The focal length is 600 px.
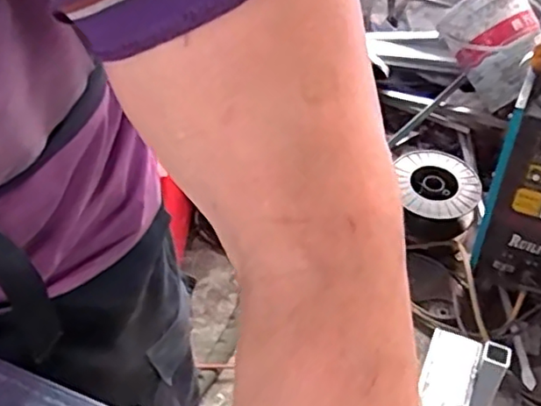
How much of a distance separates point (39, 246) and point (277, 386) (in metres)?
0.335

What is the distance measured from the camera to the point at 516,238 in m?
1.476

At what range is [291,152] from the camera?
21.4 centimetres

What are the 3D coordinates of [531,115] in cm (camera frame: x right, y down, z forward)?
(56.7, -19.0, 128.2)

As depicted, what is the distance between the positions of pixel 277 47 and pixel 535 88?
1.287m

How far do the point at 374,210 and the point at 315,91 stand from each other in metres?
0.049

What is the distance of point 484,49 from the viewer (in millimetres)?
1902

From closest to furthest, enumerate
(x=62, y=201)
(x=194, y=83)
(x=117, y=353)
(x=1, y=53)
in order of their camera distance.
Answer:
(x=194, y=83), (x=1, y=53), (x=62, y=201), (x=117, y=353)

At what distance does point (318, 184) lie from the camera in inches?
8.47

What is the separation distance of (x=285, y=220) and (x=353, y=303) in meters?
0.039

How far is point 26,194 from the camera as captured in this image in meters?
0.458

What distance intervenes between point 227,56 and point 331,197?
0.202 feet

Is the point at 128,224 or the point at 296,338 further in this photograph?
the point at 128,224

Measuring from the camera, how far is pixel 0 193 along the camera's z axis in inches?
17.03

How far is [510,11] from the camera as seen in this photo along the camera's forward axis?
73.19 inches

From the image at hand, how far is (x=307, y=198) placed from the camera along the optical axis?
0.701 feet

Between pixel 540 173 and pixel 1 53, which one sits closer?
pixel 1 53

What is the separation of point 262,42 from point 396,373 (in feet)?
0.438

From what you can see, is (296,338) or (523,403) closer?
(296,338)

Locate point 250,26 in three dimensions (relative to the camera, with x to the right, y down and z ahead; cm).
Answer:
(-0.7, -5.9, 20.2)

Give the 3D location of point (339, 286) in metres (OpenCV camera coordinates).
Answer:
(0.025, 0.030, 0.215)

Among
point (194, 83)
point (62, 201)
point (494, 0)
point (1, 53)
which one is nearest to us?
point (194, 83)

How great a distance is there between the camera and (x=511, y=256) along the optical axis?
150.4 cm
